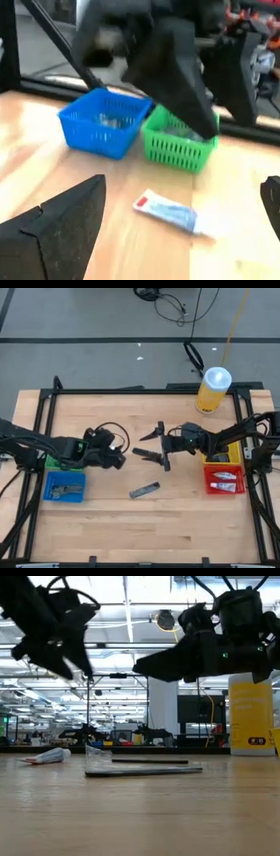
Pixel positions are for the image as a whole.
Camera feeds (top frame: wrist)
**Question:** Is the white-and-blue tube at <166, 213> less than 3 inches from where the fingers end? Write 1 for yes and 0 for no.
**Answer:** 0

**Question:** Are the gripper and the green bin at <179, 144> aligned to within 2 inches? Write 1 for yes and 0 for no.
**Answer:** 0

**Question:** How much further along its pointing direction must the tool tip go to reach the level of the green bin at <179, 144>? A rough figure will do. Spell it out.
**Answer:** Ten inches.

